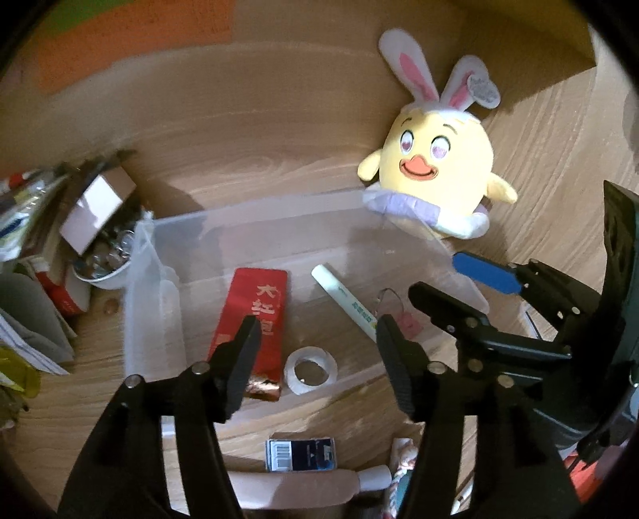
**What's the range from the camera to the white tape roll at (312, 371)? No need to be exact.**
That's 181 millimeters.

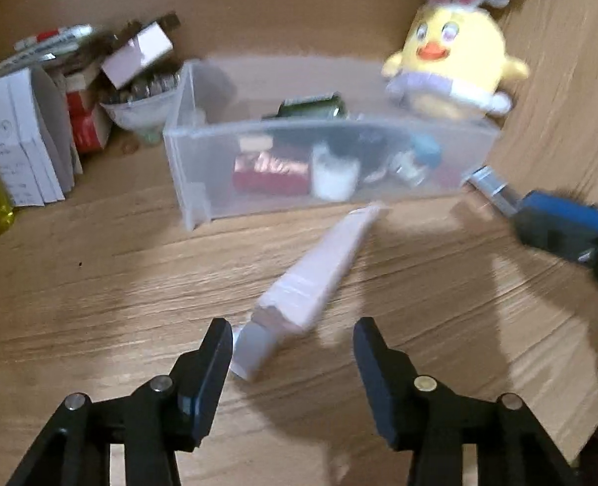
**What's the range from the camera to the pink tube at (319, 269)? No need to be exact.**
That's 176 millimeters.

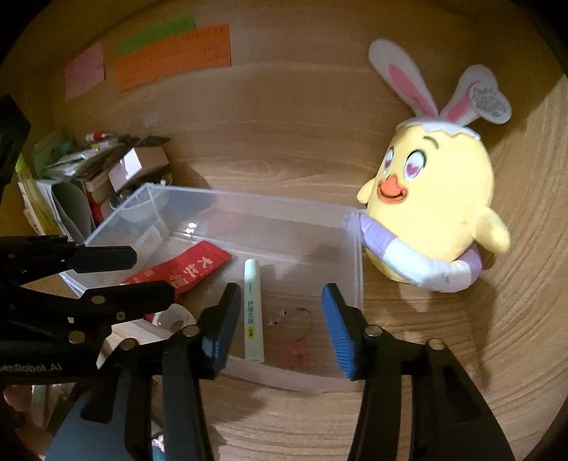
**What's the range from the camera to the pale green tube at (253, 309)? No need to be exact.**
That's 184 millimeters.

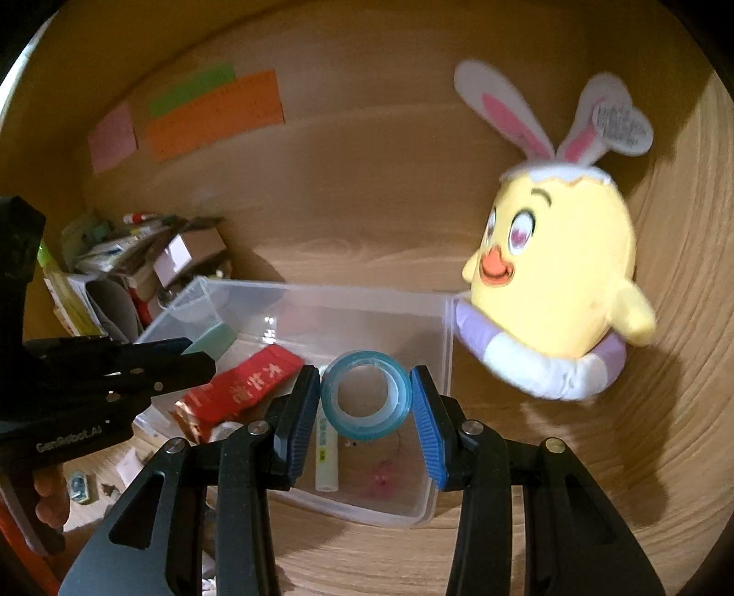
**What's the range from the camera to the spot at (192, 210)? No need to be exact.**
That's 315 millimeters.

